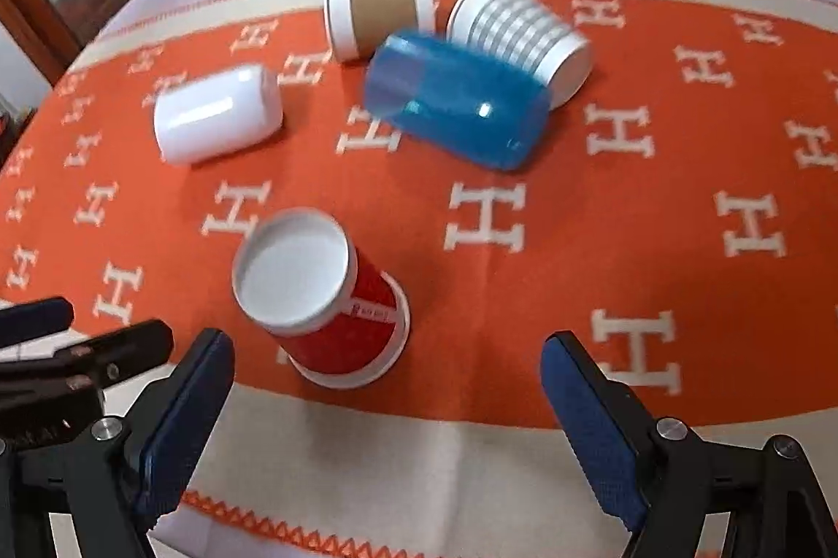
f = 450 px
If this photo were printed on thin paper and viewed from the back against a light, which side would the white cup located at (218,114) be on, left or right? right
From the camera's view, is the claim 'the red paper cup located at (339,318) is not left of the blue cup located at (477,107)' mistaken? yes
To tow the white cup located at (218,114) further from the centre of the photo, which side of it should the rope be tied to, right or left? left
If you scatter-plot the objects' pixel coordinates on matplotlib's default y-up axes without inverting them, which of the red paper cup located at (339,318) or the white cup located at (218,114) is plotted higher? the red paper cup
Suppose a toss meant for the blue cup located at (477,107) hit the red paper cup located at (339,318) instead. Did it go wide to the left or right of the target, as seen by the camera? left
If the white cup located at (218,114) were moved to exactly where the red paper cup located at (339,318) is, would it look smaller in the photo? no
